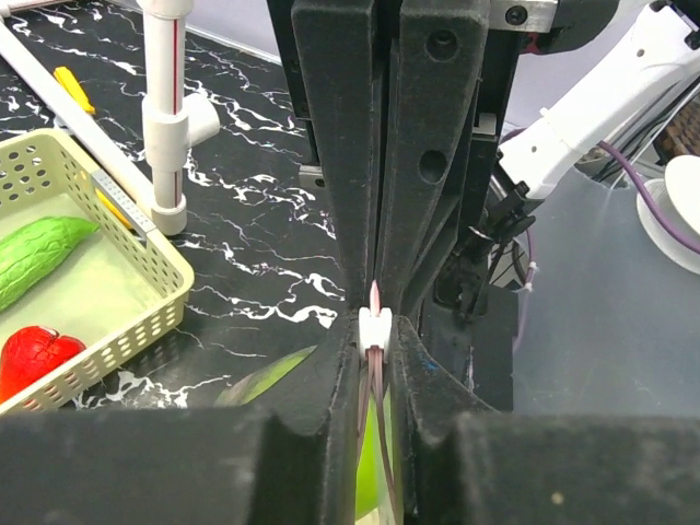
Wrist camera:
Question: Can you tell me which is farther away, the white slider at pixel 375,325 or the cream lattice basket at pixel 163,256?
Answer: The more distant is the cream lattice basket.

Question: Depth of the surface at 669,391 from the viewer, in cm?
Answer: It's about 59.4 cm away.

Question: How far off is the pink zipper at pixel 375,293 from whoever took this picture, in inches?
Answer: 5.8 in, roughly.

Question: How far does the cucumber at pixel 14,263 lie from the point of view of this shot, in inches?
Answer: The cucumber at pixel 14,263 sits about 16.4 in away.

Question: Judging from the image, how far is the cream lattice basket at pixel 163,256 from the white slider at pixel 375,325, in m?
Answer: Close to 0.326 m.

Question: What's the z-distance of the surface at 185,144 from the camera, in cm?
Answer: Somewhere near 40.3 cm.

